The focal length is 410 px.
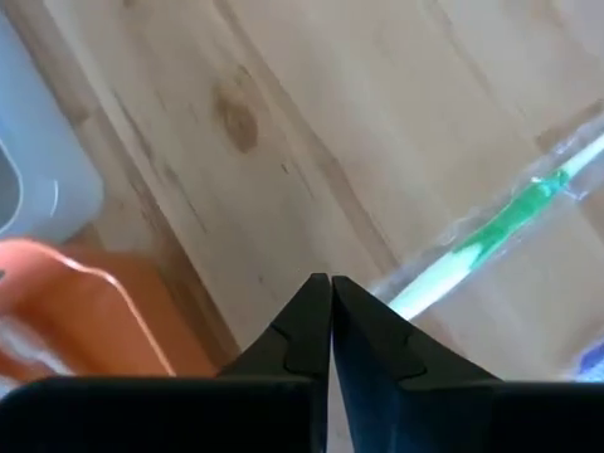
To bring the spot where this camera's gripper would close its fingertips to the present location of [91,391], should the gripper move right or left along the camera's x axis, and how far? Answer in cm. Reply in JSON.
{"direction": "left", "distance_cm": 2.5}

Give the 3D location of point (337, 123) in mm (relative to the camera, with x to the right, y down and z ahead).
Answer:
(18, -53, 211)

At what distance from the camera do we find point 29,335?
0.224 meters

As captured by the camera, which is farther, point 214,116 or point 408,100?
point 214,116

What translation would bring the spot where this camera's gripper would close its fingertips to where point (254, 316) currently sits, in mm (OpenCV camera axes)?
(-33, 29, 112)

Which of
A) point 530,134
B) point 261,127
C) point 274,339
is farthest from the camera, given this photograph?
point 261,127

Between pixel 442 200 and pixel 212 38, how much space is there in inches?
5.96

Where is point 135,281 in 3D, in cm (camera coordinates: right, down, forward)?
(-8.0, 2.6, 19.3)

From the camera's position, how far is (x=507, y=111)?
0.194 m

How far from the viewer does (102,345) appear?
0.231 metres

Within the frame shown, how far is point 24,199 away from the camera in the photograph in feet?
0.581

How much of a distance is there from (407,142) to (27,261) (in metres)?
0.188

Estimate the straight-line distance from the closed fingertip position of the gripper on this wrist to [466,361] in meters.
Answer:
0.049

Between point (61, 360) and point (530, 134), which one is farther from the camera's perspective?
point (61, 360)

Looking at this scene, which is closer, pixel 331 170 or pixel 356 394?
pixel 356 394

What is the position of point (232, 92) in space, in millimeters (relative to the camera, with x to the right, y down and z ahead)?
(-38, -73, 222)

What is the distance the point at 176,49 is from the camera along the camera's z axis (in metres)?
0.228

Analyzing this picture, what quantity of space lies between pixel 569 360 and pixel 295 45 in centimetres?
20.4

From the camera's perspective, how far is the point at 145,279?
20.6 cm

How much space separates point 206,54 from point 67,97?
9.4cm

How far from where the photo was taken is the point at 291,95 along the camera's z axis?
0.216 m

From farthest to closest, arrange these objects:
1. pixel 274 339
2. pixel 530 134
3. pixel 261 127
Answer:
pixel 261 127, pixel 530 134, pixel 274 339

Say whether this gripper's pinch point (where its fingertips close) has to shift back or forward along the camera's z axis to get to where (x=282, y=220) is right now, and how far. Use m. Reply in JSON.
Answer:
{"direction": "forward", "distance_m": 0.108}

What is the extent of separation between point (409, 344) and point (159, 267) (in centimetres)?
19.3

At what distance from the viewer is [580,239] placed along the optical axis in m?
0.189

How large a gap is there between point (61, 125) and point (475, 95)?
0.767 ft

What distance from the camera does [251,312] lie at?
222mm
